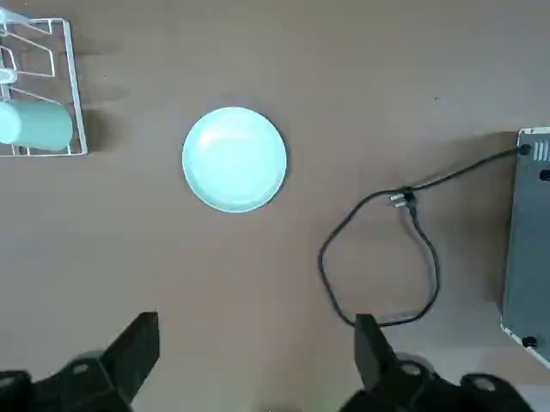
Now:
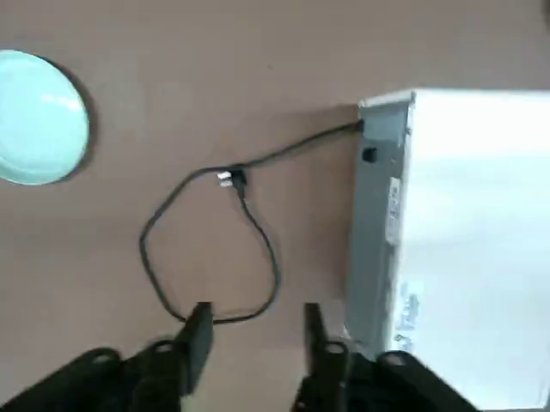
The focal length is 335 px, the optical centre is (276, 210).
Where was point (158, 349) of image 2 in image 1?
on the gripper
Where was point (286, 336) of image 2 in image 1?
[443, 336]
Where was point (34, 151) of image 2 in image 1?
[241, 185]
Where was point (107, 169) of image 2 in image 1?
[297, 196]
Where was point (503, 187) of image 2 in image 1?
out of view
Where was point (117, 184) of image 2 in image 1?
[304, 209]
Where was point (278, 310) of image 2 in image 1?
[436, 312]
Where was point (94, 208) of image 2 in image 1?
[283, 229]
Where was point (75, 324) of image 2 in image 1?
[259, 331]
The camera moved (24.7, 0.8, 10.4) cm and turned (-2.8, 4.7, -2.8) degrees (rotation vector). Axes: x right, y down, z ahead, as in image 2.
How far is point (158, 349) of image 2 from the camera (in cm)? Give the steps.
In image 1: it moves with the camera, so can't triangulate
Estimated depth: about 10.6 cm
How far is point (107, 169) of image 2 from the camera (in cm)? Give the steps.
In image 1: (297, 196)
Lens distortion: small
Corrected for the turn = (297, 196) rotated by (2.8, -4.7, 2.8) degrees = (271, 180)
Shift in x = 271 - 107 = 164 px
Pixels from centre = 271 - 276 = -5 px
Depth = (focal length * move right - pixels from centre * move ahead) / shift = (335 * 24.7 - (-5) * 10.4) / 164 = (8274.5 - (-52)) / 164 = 8326.5 / 164 = 50.8 cm
